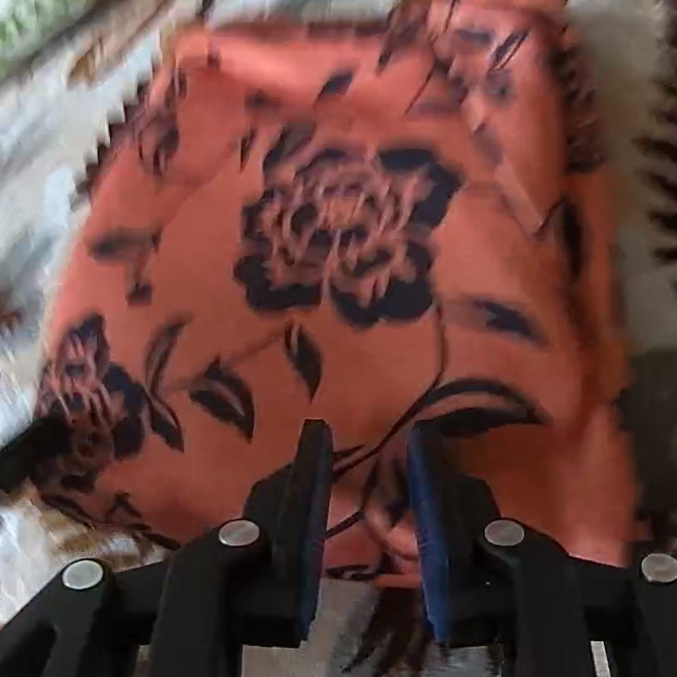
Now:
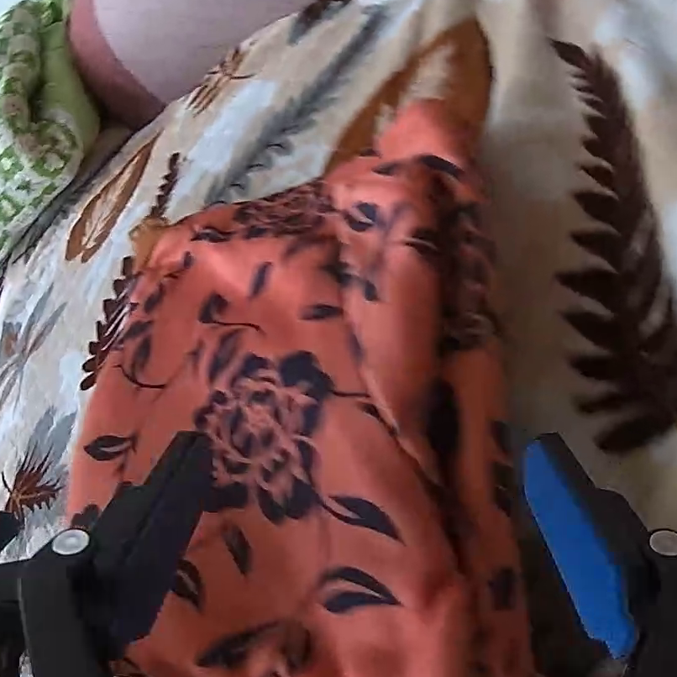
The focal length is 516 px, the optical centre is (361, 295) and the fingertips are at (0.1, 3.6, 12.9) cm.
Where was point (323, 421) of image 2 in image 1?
[441, 217]
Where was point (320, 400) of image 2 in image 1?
[437, 195]
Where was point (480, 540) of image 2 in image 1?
[605, 357]
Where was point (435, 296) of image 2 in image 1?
[557, 114]
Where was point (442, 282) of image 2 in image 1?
[563, 107]
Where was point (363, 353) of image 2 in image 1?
[495, 152]
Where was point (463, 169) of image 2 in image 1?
[564, 24]
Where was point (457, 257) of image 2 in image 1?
[569, 92]
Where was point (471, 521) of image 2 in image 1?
[598, 336]
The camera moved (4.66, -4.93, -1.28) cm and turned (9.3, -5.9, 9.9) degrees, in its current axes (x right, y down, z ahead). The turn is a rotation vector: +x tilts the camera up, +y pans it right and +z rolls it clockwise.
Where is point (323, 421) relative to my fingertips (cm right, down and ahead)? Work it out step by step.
Same point in image 1: (441, 217)
Lens distortion: small
With the camera's turn undone = (441, 217) rotated by (-9.3, 5.9, -9.9) degrees = (487, 283)
Disparity in x = 487 - 323 = 164 px
Pixels from centre = 487 - 361 = 126 px
Depth = (focal length × move right - pixels from centre × move ahead) / disparity = (516 × 4.66 - 126 × (-1.28)) / 164 = (2404.56 - (-161.28)) / 164 = 2565.84 / 164 = 15.6 cm
Right of the camera = (x - centre x) × depth / focal length = (323 - 361) × 15.6 / 516 = -1.1 cm
Down from the camera = (y - centre y) × depth / focal length = (421 - 295) × 15.6 / 516 = 3.8 cm
From the fingertips = (right, down, depth) - fingertips = (-1.1, 3.8, 15.6) - (0.1, 3.6, 12.9) = (-1.2, 0.2, 2.7) cm
Is that point where the fingertips would close? no
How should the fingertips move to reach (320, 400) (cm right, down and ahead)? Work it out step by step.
Same point in image 1: (437, 195)
Lens distortion: small
With the camera's turn undone = (437, 195) rotated by (-9.3, 5.9, -9.9) degrees = (479, 262)
Disparity in x = 479 - 320 = 159 px
Pixels from centre = 479 - 361 = 118 px
Depth = (focal length × move right - pixels from centre × move ahead) / disparity = (516 × 4.66 - 118 × (-1.28)) / 159 = (2404.56 - (-151.04)) / 159 = 2555.6 / 159 = 16.1 cm
Right of the camera = (x - centre x) × depth / focal length = (320 - 361) × 16.1 / 516 = -1.3 cm
Down from the camera = (y - centre y) × depth / focal length = (400 - 295) × 16.1 / 516 = 3.3 cm
From the fingertips = (right, down, depth) - fingertips = (-1.3, 3.3, 16.1) - (0.1, 3.6, 12.9) = (-1.4, -0.3, 3.2) cm
Is that point where the fingertips would close? no
